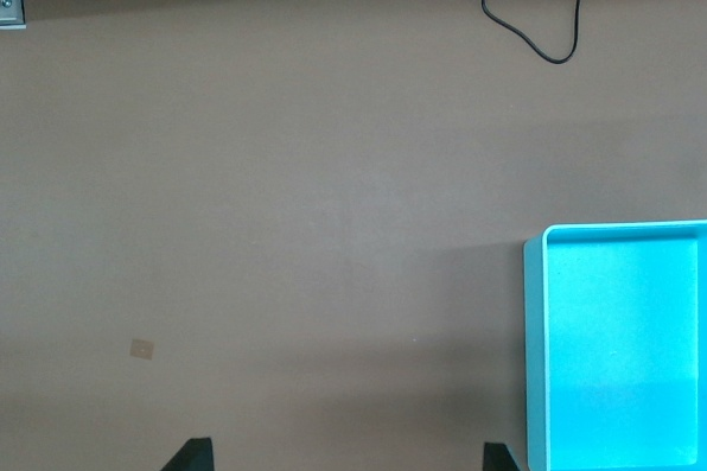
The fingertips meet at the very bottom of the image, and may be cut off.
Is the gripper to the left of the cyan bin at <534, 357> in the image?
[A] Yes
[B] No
[A] Yes
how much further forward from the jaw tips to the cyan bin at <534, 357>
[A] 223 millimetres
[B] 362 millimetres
[B] 362 millimetres
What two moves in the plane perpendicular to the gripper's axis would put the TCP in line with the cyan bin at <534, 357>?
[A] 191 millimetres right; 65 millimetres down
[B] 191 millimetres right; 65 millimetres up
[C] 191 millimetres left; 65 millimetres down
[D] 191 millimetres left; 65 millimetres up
[A] 191 millimetres right; 65 millimetres down
